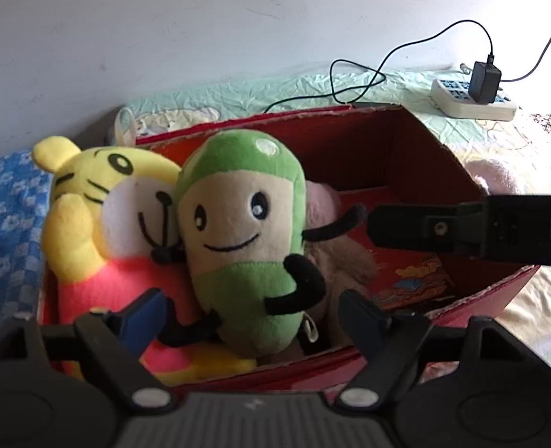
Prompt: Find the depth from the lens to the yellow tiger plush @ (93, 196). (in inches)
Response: 6.9 inches

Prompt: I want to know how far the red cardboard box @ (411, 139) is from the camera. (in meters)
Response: 0.289 meters

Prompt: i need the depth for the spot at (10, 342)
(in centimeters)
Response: 7.2 centimeters

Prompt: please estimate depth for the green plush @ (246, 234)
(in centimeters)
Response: 17.8 centimeters

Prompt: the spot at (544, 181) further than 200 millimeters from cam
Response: Yes

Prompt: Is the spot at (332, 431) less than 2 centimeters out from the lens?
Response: No

